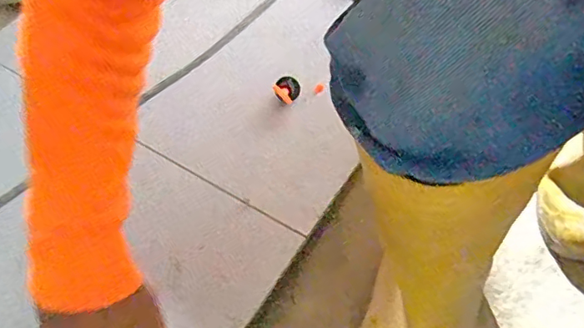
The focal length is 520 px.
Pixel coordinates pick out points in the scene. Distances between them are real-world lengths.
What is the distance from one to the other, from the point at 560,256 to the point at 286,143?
0.339 meters

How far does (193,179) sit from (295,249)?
15.6cm

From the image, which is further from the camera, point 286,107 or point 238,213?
point 286,107

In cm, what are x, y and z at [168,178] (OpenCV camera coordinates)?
(-15.4, 1.7, 62.9)

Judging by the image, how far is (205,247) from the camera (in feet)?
1.887

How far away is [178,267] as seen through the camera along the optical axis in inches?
21.89

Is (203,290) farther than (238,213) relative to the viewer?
No

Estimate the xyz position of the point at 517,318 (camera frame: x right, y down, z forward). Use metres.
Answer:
(0.234, 0.161, 0.557)

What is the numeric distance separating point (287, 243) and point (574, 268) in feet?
1.004

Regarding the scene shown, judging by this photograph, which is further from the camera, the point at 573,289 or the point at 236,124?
the point at 236,124

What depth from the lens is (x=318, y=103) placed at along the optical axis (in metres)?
0.698

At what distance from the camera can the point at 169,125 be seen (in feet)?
2.178

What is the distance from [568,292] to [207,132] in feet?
1.496

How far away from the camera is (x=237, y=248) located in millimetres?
580

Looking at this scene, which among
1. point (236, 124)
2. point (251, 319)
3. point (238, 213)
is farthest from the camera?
point (236, 124)

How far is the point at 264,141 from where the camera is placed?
68.2 cm

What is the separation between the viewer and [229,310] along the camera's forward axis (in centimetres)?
53.4

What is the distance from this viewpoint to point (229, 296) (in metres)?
0.542

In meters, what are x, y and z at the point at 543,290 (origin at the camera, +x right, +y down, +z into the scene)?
(0.271, 0.137, 0.579)

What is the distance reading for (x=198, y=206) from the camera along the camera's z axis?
0.608m

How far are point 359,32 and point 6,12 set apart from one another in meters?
0.882

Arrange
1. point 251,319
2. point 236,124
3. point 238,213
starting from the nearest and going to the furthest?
point 251,319 < point 238,213 < point 236,124

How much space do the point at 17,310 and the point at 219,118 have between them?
0.324 metres
